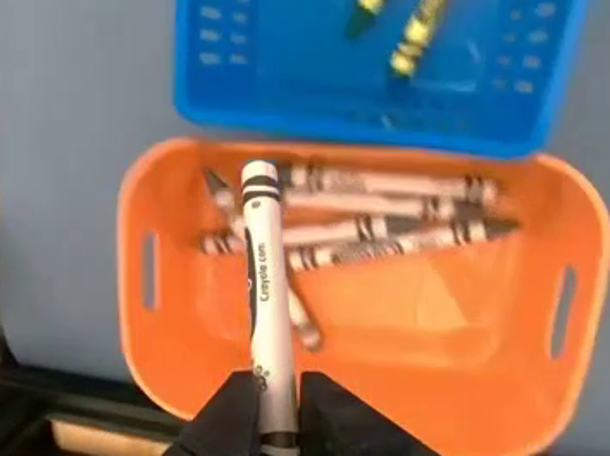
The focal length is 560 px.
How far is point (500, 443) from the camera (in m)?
0.189
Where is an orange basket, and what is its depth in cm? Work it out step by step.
Pixel: (579, 289)
Edge pixels: (120, 292), (600, 315)
Size in the image = √((600 − 120)² + (315 − 292)²) = 481 px
Physical size ≈ 15.7 cm
Distance = focal length × physical size ÷ size in the image = 560 × 15.7 ÷ 481 = 18.3 cm
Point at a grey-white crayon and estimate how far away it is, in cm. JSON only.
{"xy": [266, 269], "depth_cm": 11.7}
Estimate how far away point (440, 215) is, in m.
0.216
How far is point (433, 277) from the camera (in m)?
0.229
